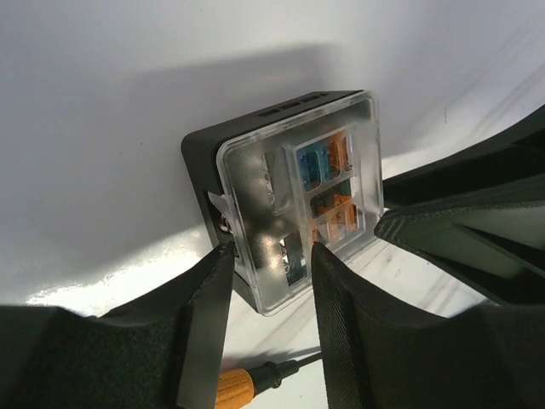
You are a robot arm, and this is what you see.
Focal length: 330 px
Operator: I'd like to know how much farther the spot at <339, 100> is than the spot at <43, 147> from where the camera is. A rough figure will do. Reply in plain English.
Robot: Taking the spot at <43, 147> as the reference, the spot at <339, 100> is farther away by 3 cm.
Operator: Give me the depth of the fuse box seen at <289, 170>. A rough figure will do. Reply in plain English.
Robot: From the viewpoint of this photo, the fuse box seen at <289, 170> is 14 cm away.
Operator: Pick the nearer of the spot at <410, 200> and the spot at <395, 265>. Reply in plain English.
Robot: Comparing the spot at <410, 200> and the spot at <395, 265>, the smaller distance from the camera belongs to the spot at <410, 200>.
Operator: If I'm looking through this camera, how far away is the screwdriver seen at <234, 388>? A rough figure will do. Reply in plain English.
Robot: In this image, the depth of the screwdriver seen at <234, 388> is roughly 18 cm.
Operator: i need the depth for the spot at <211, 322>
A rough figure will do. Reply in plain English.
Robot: The spot at <211, 322> is at a depth of 10 cm.
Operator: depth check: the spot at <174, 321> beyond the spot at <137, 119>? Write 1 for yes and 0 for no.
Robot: 0
